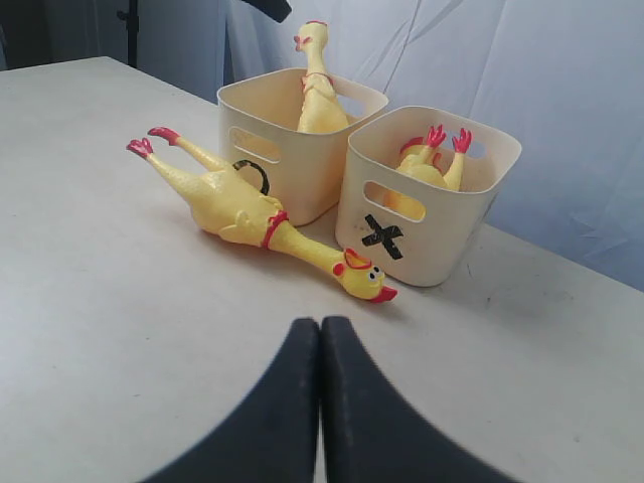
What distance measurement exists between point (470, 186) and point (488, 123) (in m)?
0.179

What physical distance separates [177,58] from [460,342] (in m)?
1.228

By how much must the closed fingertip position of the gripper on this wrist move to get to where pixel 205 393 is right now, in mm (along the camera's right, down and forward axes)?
(-98, 119, 312)

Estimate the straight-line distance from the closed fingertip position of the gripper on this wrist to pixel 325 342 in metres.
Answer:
0.021

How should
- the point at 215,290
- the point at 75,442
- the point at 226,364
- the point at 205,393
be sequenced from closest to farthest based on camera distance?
the point at 75,442
the point at 205,393
the point at 226,364
the point at 215,290

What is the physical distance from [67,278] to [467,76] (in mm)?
672

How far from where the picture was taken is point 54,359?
437 millimetres

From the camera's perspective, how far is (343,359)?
0.306 feet

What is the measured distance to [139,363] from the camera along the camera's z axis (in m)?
0.448

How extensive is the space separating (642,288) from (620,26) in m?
0.399

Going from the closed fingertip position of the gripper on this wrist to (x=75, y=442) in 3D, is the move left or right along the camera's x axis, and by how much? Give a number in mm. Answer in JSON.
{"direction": "left", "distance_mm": 185}

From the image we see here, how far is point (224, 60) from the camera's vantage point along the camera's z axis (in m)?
1.327

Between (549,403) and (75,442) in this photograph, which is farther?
(549,403)

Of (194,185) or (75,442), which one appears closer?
(75,442)

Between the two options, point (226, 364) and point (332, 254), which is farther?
point (332, 254)

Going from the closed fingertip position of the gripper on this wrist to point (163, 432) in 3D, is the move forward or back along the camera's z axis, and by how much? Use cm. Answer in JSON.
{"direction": "forward", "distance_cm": 27.7}

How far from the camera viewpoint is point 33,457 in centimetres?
36.5

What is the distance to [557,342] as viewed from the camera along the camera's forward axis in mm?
559

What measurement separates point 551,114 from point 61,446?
0.761 metres

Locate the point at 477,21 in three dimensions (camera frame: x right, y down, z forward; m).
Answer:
(0.251, -0.317, 0.797)

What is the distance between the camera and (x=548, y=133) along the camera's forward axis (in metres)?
0.790

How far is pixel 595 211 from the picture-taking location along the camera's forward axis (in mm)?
789

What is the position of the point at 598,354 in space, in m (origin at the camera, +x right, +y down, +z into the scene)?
(0.308, 0.149, 0.554)

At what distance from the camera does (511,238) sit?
735 millimetres

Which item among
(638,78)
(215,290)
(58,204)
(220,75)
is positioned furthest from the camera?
(220,75)

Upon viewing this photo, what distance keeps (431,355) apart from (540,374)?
11.4cm

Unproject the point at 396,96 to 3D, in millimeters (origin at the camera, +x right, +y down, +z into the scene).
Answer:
(144, -233, 933)
